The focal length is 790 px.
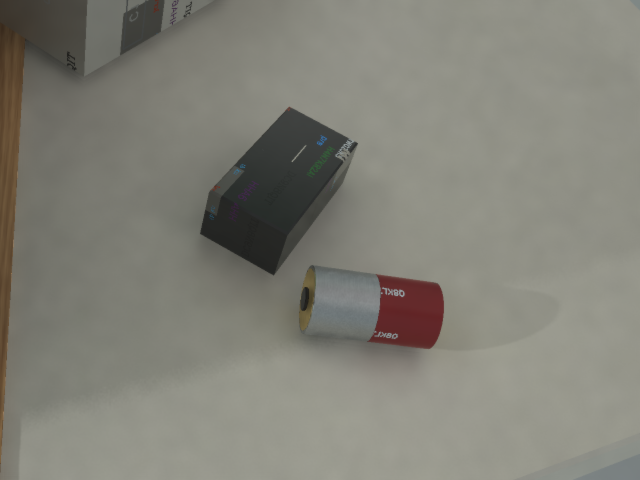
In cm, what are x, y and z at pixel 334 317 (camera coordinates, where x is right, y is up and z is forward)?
(0.5, -2.8, 28.8)

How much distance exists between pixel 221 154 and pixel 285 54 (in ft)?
0.291

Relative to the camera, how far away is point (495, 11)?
503 millimetres

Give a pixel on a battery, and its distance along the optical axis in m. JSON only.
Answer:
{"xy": [370, 307], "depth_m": 0.289}

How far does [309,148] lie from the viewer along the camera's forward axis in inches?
13.10

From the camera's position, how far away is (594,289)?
36.0 cm

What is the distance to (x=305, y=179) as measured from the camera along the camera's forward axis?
1.050 feet

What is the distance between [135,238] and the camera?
31.3 centimetres

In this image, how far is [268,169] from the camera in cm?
31.8

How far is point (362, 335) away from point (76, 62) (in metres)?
0.182

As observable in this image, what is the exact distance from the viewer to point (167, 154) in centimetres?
34.7

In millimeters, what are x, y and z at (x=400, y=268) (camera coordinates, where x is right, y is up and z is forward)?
(34, -12, 338)

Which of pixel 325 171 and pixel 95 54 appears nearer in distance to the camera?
pixel 325 171

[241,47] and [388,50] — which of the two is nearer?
[241,47]

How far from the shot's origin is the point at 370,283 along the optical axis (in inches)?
11.56

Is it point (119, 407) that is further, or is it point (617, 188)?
point (617, 188)

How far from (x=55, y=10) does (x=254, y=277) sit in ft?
0.487

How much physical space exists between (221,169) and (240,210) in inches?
2.09
